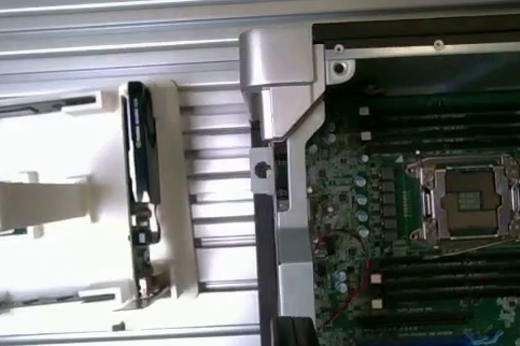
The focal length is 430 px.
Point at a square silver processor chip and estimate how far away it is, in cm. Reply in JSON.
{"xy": [471, 192], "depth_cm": 35.6}
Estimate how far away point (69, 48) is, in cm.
39.1
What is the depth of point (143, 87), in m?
0.31
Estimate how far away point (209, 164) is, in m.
0.38
